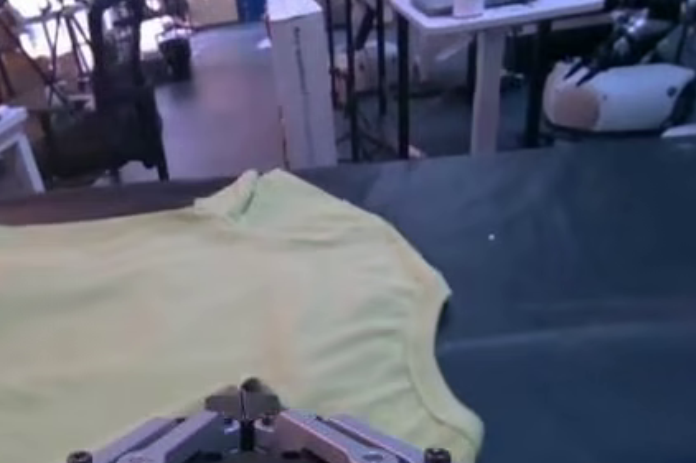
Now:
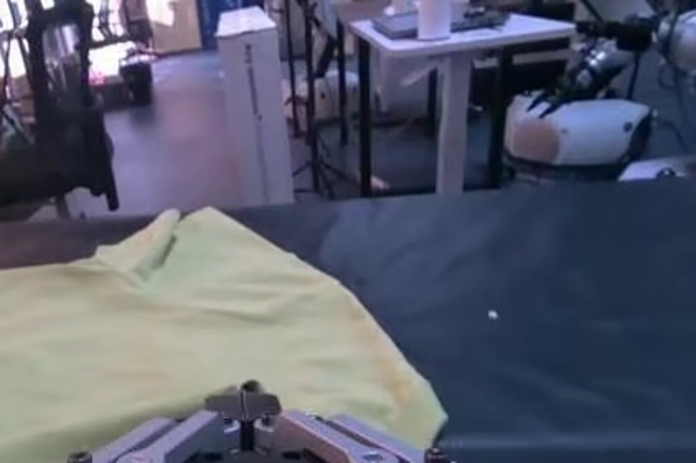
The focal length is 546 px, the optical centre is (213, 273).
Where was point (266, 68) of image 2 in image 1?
[313, 48]
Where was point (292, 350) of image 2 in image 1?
[349, 261]
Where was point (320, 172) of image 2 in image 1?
[360, 143]
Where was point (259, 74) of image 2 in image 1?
[306, 55]
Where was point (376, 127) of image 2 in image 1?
[414, 98]
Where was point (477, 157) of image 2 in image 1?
[515, 125]
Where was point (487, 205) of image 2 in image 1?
[497, 163]
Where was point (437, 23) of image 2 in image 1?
[472, 1]
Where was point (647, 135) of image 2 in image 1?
[693, 99]
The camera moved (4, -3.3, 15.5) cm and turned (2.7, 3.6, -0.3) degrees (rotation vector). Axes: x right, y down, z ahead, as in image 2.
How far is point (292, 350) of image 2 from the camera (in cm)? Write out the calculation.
Match in image 1: (349, 261)
Lens distortion: small
With the camera's turn undone = (349, 261) rotated by (-2.7, -3.6, 0.3) degrees = (313, 287)
Disparity in y = 287 − 350 = -63 px
Pixels from centre = 287 − 273 = 14 px
Depth = (focal length × move down − pixels from centre × move ahead) / disparity = (546 × (-3.3) − 14 × 15.5) / (-63) = (-1801.8 − 217) / (-63) = -2018.8 / (-63) = 32.0 cm
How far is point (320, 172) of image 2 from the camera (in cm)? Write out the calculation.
Match in image 1: (360, 143)
Lens distortion: small
With the camera's turn undone = (360, 143) rotated by (-2.7, -3.6, 0.3) degrees = (323, 172)
Disparity in x = 323 − 320 = 3 px, too small to triangulate
Estimated depth ≈ 236.7 cm
